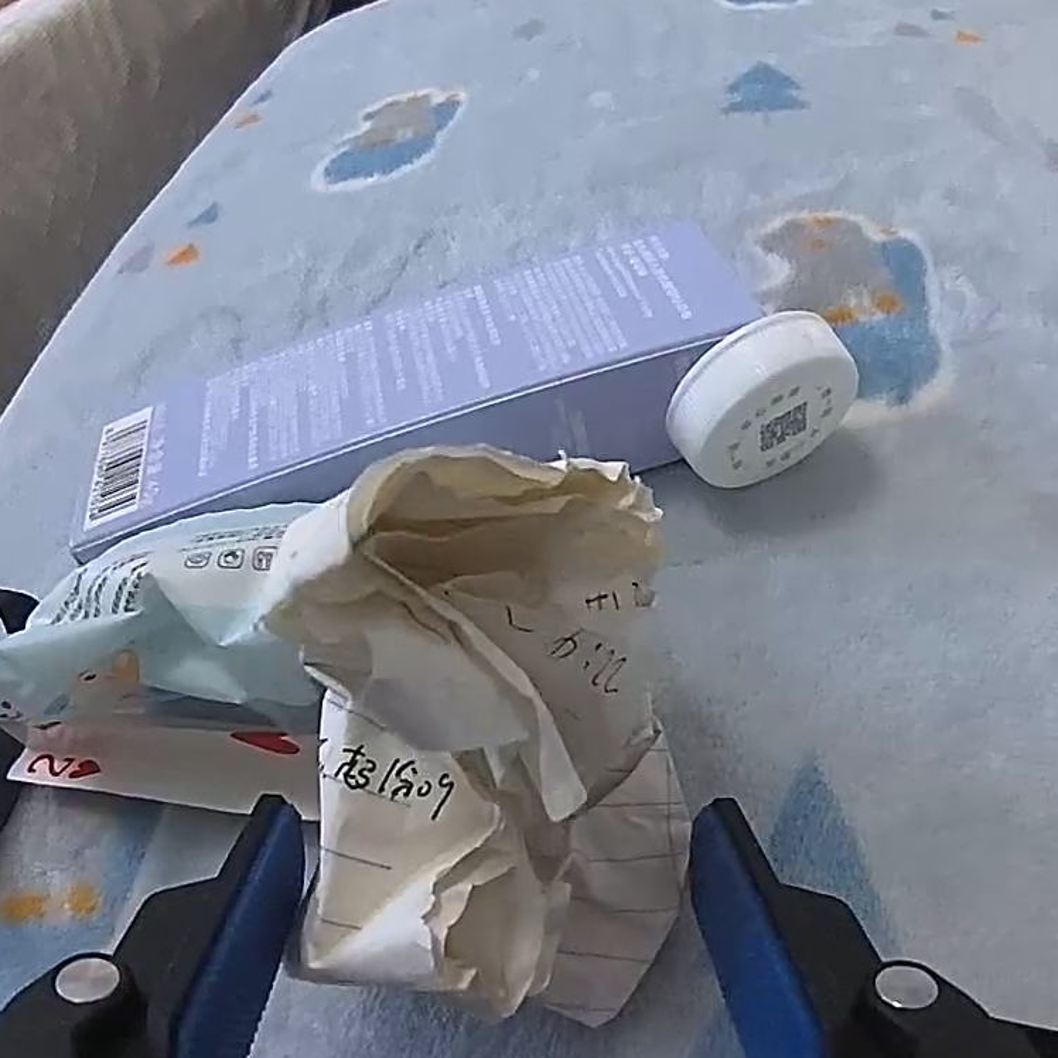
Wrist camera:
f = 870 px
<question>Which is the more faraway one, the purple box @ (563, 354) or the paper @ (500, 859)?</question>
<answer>The purple box, by depth.</answer>
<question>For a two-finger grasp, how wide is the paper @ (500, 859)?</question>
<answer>I'd say 4.3 cm.</answer>
